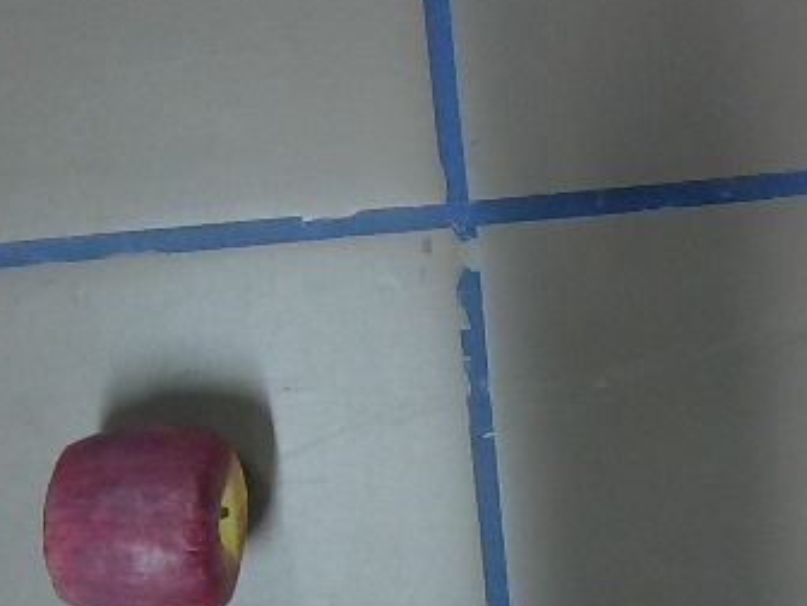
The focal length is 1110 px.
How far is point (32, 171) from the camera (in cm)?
44.2
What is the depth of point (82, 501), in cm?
40.9
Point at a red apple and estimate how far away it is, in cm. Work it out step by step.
Position in the image: (147, 503)
Endpoints: (44, 524), (246, 524)
Apparent size = 246 - 44 = 202 px
Real size ≈ 7.5 cm
Distance from the camera = focal length * real size / apparent size = 1110 * 7.5 / 202 = 41.2 cm
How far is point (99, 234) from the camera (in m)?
0.447
